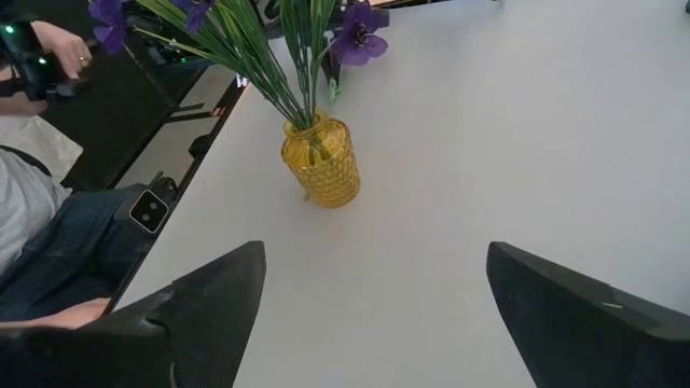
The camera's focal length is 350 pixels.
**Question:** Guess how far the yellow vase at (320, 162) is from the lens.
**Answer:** approx. 0.337 m

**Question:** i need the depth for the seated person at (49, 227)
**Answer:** approx. 0.504 m

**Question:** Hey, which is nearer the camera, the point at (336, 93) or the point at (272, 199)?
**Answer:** the point at (272, 199)

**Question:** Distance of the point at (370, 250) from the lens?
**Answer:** approx. 0.340 m

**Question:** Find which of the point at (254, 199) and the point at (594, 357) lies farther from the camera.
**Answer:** the point at (254, 199)

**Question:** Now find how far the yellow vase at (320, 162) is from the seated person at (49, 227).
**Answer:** approx. 0.451 m

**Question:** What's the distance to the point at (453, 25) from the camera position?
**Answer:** approx. 0.559 m

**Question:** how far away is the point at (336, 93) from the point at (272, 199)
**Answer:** approx. 0.207 m

